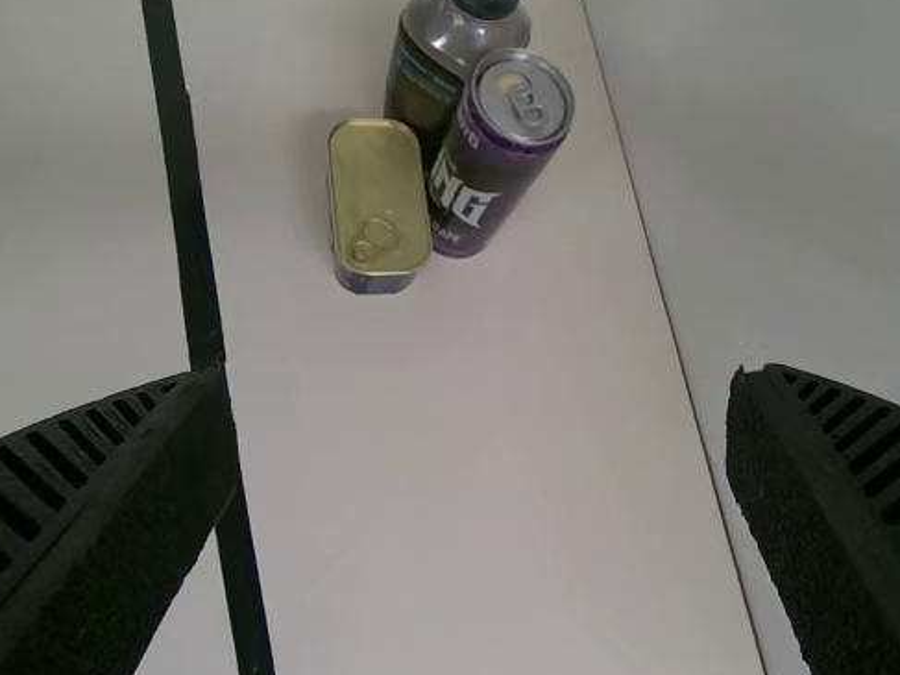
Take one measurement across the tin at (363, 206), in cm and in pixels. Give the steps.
Actual size ≈ 5.7 cm
Endpoints: (330, 209), (426, 202)
Apparent size = √((426 − 330)² + (209 − 202)²) = 96 px
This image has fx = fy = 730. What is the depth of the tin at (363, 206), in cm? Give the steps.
Distance = focal length × actual size / apparent size = 730 × 5.7 / 96 = 43.3 cm
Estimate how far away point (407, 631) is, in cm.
41.8
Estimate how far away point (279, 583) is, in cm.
40.3
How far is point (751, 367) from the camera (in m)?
0.469
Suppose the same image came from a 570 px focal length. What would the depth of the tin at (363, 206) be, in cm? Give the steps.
Distance = focal length × actual size / apparent size = 570 × 5.7 / 96 = 33.8 cm
